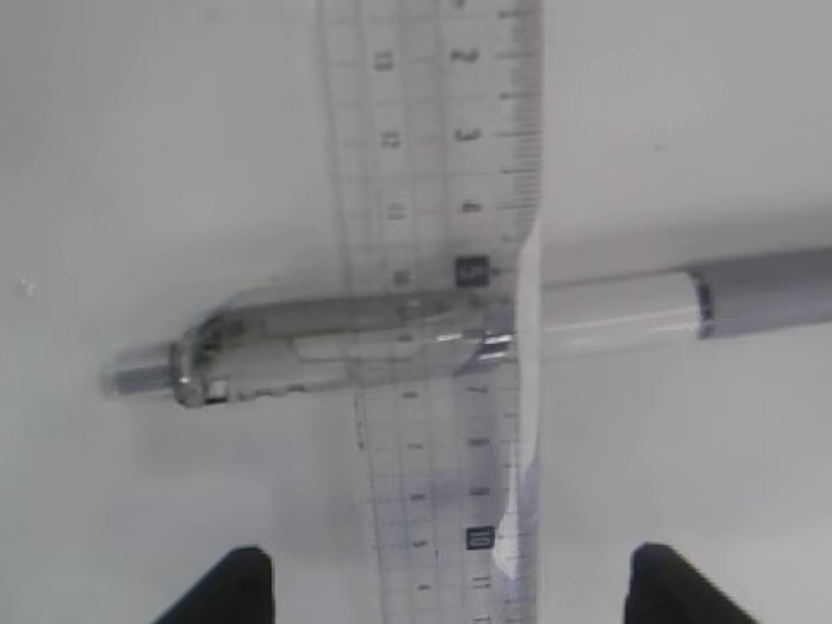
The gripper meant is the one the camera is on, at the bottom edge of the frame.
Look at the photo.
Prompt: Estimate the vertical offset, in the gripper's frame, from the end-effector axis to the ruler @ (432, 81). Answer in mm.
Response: The gripper's vertical error to the ruler @ (432, 81), expressed in its own frame, is 70 millimeters up.

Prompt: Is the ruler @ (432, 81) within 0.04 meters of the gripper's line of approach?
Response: No.

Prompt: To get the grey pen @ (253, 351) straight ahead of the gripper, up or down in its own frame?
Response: To aim directly at the grey pen @ (253, 351), the end effector must shift, in its own frame, up.

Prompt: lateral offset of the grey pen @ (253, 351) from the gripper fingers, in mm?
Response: Centering the tool tip on the grey pen @ (253, 351) calls for a sideways translation of 30 millimeters to the left.

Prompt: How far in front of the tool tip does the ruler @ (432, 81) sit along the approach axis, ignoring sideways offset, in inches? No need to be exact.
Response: For the fingertips to be even with the ruler @ (432, 81), the arm must advance 1 inch.

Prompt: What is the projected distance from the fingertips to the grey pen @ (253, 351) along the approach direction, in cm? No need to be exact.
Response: For the fingertips to be even with the grey pen @ (253, 351), the arm must advance 2 centimeters.

